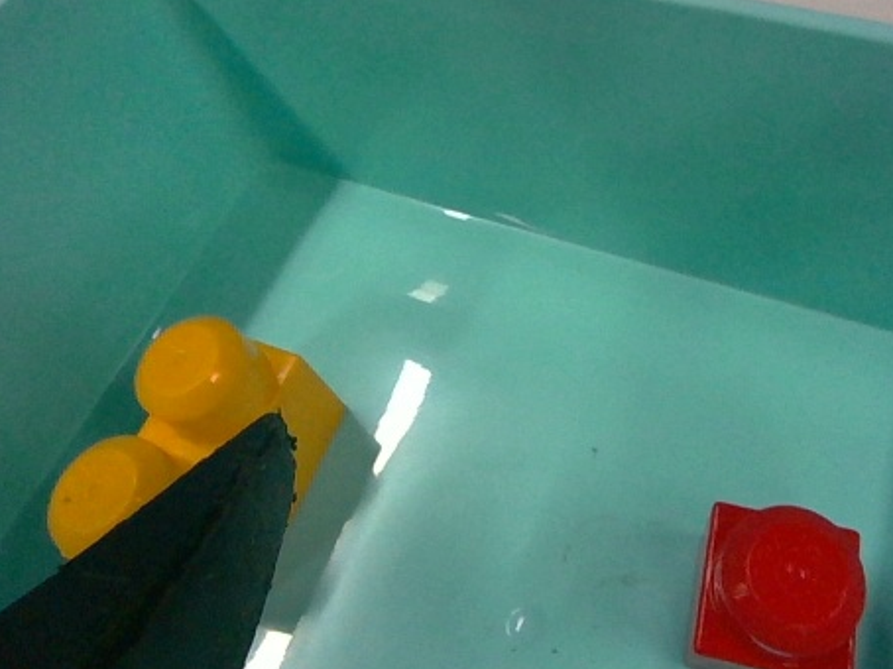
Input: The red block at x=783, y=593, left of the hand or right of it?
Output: right
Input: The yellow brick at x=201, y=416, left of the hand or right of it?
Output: left
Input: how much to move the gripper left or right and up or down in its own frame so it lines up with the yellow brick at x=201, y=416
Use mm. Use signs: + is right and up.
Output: -87, -48
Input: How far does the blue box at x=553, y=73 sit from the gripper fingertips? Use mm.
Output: 116
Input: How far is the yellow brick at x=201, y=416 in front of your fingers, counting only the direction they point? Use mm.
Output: 61
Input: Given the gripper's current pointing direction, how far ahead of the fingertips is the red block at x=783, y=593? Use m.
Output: 0.020
